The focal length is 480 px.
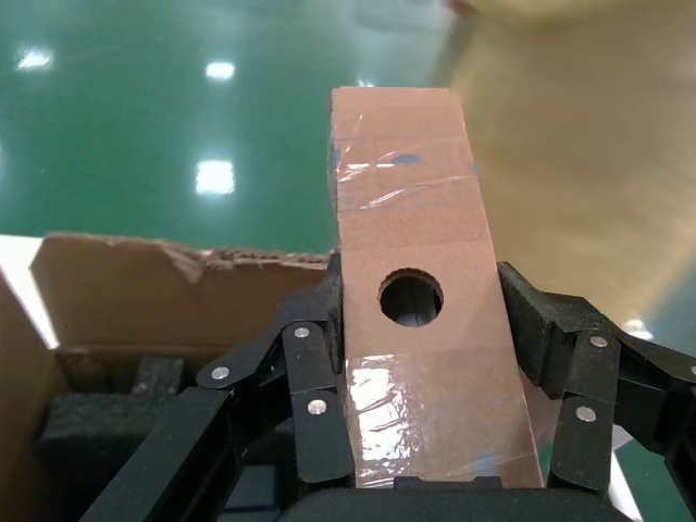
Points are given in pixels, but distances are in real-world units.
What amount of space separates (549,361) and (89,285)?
405 millimetres

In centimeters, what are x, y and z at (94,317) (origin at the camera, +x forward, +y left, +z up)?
(45.1, 22.9, -5.1)

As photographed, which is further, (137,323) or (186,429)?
(137,323)

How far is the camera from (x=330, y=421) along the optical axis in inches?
3.51

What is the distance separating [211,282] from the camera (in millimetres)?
424

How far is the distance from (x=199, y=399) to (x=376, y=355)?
51 millimetres

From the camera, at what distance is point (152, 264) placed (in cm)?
40.9

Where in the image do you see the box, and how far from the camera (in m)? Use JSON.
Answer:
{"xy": [418, 218], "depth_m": 0.154}

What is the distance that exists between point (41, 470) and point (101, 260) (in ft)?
0.685

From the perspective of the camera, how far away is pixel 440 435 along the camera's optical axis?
121 millimetres

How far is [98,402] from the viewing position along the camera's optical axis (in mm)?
447

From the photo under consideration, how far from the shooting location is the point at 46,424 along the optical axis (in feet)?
1.495

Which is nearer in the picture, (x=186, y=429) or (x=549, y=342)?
(x=186, y=429)

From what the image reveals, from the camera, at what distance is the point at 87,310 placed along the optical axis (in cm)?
44.4

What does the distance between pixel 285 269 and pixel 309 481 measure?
341 mm

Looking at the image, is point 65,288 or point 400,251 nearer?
point 400,251

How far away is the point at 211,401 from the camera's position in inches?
3.81

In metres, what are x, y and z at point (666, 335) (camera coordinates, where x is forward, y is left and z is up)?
(2.087, -1.498, -0.351)
